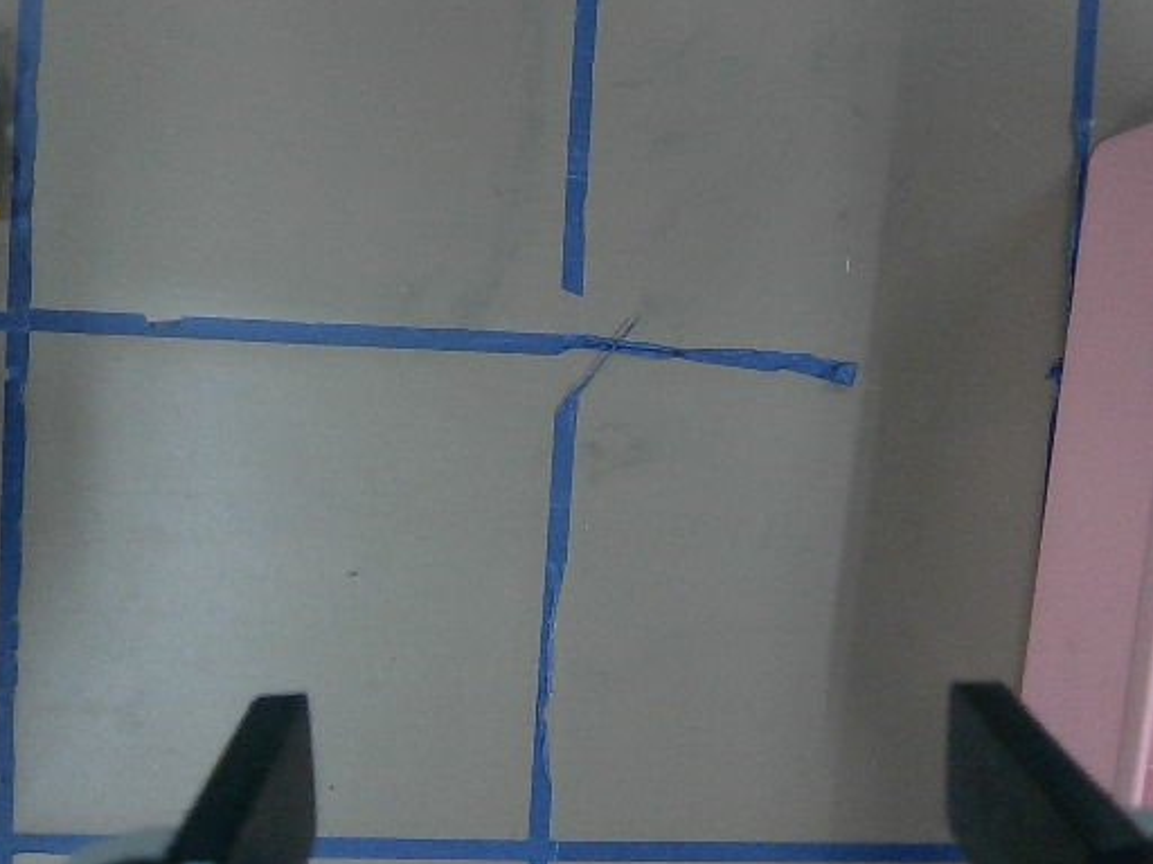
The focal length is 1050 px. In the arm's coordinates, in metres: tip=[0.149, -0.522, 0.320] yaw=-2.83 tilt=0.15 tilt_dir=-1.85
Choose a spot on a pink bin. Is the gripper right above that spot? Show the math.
Pink bin: pixel (1142, 658)
Going straight down, the gripper lands at: (518, 466)
Error right in the picture ≈ 0.240 m
Error up in the picture ≈ -0.073 m
Picture right, in the arm's axes = (cos(yaw), sin(yaw)) = (cos(-2.83), sin(-2.83)) = (-0.952, -0.307)
Picture up, in the arm's axes = (-sin(yaw), cos(yaw)) = (0.307, -0.952)
Move = error right · picture right + error up · picture up = 0.240 · (-0.952, -0.307) + (-0.073) · (0.307, -0.952) = (-0.251, -0.004) m
Goal = tip + move = (0.149, -0.522) + (-0.251, -0.004) = (-0.102, -0.526) m
Distance to move = √((-0.251)² + (-0.004)²) = 0.251 m
Lined up (within 0.02 m)? 0.251 ≥ 0.02, so no
